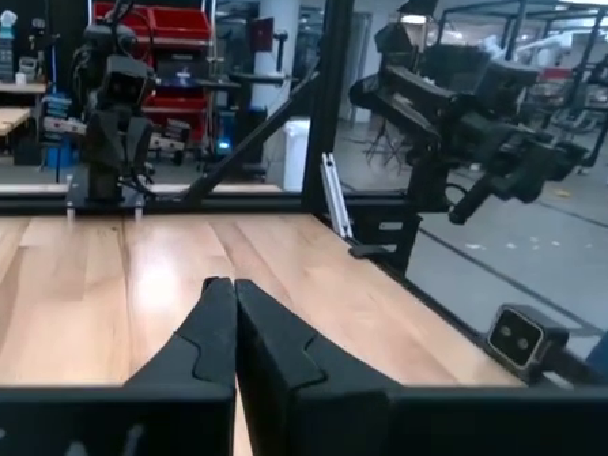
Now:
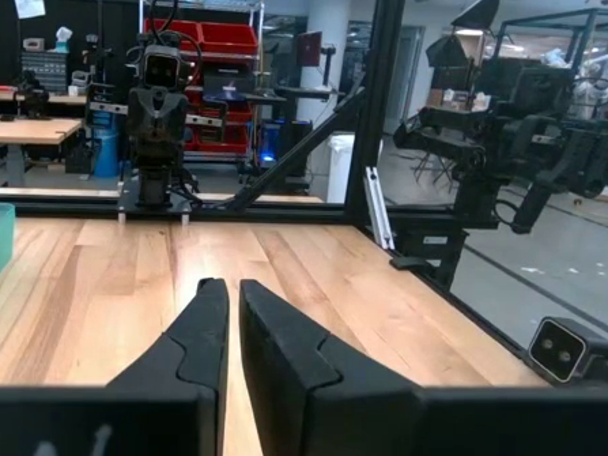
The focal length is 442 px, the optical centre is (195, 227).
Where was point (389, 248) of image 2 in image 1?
[348, 236]
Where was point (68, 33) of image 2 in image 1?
[13, 17]
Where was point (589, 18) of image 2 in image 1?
[520, 7]
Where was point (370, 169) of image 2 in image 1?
[326, 156]
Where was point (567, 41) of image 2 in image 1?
[501, 28]
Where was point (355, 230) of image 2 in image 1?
[313, 219]
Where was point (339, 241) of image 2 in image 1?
[298, 231]
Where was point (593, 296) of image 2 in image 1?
[530, 269]
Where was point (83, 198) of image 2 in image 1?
[29, 193]
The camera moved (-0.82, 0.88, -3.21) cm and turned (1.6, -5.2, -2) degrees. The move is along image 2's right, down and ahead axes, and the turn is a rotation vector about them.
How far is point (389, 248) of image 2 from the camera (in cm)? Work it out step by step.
In image 1: (348, 236)
Lens distortion: small
Corrected for the turn = (348, 236) rotated by (-1.6, 5.2, 2) degrees = (394, 255)
Disparity in y = 255 − 248 = 7 px, too small to triangulate
Depth ≈ 68.9 cm
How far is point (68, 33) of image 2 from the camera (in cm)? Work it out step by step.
In image 1: (13, 17)
Lens distortion: small
Corrected for the turn = (13, 17) rotated by (-1.6, 5.2, 2) degrees = (67, 33)
Disparity in x = 67 − 68 = -1 px, too small to triangulate
Depth ≈ 357.5 cm
